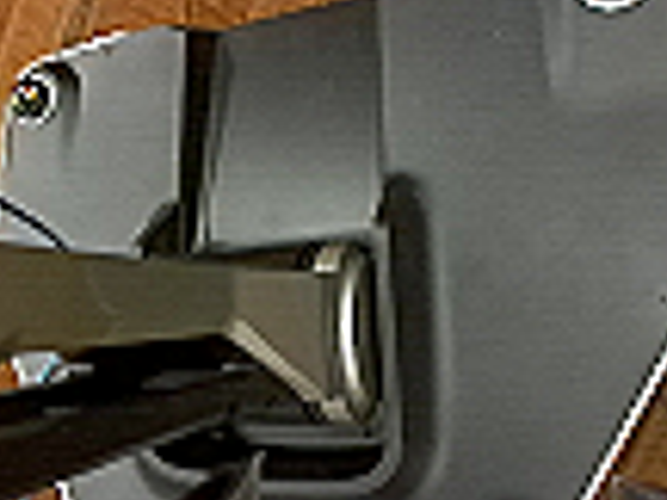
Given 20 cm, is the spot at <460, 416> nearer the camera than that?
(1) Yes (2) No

(2)

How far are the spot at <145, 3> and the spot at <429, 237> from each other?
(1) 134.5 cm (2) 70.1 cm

(2)

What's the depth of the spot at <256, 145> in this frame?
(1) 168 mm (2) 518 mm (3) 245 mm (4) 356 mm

(2)

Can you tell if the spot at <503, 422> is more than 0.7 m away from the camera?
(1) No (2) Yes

(1)

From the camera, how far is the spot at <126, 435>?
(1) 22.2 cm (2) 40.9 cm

(1)

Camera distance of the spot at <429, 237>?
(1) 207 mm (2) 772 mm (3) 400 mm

(3)

